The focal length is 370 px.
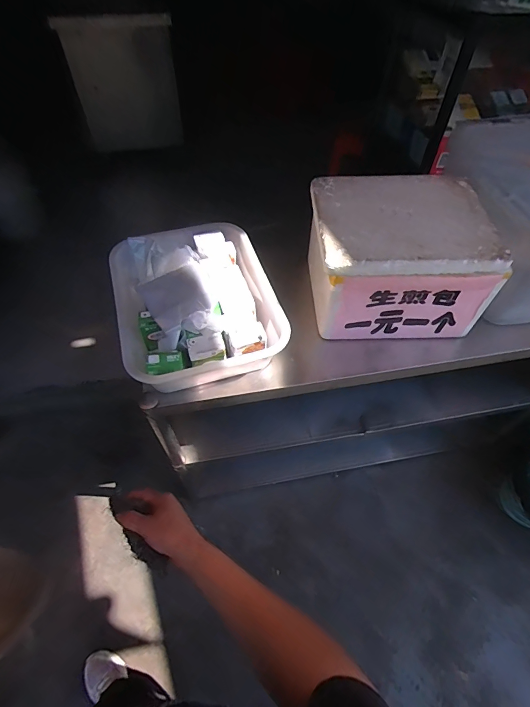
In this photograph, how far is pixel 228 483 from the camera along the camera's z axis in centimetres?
131.5

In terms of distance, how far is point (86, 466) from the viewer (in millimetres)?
1473

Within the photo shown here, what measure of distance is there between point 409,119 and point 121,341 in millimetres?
1199

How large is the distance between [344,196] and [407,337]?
33.7 cm

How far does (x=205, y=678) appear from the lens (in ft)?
3.44

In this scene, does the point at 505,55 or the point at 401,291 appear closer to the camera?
the point at 401,291

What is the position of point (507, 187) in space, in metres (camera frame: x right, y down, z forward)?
(0.485, -0.331, 0.744)

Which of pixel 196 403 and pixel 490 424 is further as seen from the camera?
pixel 490 424

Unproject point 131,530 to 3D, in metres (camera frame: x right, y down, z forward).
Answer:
(-0.168, 0.223, 0.469)

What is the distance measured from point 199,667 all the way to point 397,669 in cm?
57.6

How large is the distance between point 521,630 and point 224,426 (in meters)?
1.10

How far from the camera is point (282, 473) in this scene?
1.36 m

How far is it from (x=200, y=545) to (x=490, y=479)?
4.057 feet

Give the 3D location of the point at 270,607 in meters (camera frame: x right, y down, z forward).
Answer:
(0.006, 0.285, 0.417)

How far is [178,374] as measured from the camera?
674 mm

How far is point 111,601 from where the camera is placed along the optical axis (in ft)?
3.87

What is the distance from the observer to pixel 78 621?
1.15m

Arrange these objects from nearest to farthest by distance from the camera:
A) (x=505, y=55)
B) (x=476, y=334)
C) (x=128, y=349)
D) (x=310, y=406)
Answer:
(x=128, y=349) → (x=476, y=334) → (x=310, y=406) → (x=505, y=55)

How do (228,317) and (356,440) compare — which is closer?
(228,317)

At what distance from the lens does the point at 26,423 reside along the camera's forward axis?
4.867 ft

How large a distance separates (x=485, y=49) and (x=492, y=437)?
1.30m

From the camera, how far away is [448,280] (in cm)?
69.2

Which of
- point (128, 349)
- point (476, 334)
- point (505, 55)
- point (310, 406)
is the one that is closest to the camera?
point (128, 349)
